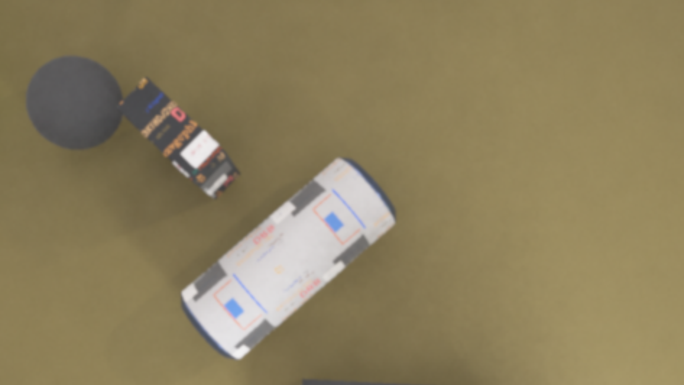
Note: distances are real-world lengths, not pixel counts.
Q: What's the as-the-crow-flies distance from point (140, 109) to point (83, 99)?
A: about 0.055 metres
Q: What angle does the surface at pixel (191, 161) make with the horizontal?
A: about 0 deg
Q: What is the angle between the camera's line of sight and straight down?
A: about 7 deg
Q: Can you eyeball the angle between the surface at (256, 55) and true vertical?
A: about 90 deg
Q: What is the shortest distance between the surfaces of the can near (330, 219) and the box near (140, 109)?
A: about 0.034 metres
